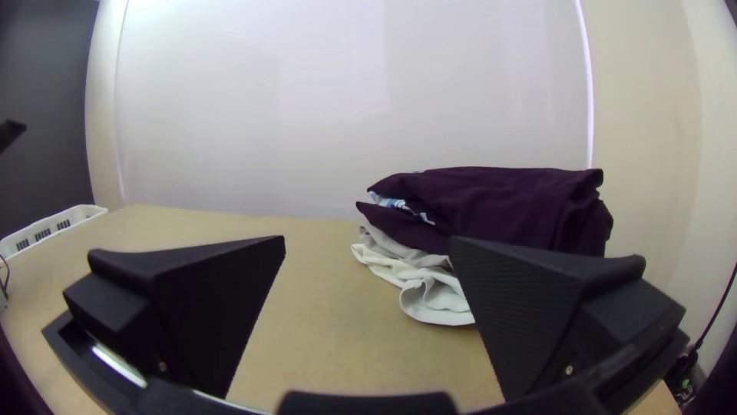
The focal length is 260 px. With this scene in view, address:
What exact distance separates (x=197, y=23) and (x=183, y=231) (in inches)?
27.51

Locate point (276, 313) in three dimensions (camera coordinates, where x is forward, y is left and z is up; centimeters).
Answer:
(26.9, 11.0, -16.3)

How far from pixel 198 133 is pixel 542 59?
106.4 cm

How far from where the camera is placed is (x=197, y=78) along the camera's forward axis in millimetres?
693

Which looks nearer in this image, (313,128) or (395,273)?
(395,273)

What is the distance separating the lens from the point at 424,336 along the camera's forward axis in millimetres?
230

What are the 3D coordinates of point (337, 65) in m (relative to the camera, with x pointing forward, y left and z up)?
(0.636, 0.082, 0.284)

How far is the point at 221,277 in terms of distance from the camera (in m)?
0.062

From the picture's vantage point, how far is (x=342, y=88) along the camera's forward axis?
64.7 cm

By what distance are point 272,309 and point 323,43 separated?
0.620 meters

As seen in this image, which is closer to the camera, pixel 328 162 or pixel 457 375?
pixel 457 375

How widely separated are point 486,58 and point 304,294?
654mm

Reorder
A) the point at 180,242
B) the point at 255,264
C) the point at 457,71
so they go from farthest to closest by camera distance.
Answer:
the point at 457,71
the point at 180,242
the point at 255,264

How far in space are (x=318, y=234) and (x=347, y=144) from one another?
265 mm

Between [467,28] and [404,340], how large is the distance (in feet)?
2.241

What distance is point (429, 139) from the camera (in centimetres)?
64.3

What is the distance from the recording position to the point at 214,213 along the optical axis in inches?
24.52

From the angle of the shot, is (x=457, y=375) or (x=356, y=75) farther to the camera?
(x=356, y=75)

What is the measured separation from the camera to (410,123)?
25.29 inches

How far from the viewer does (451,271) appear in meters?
0.274

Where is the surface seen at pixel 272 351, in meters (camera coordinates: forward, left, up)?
(0.209, 0.096, -0.176)

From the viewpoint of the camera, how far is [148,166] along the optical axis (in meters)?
0.795

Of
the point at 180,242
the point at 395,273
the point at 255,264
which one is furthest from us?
the point at 180,242
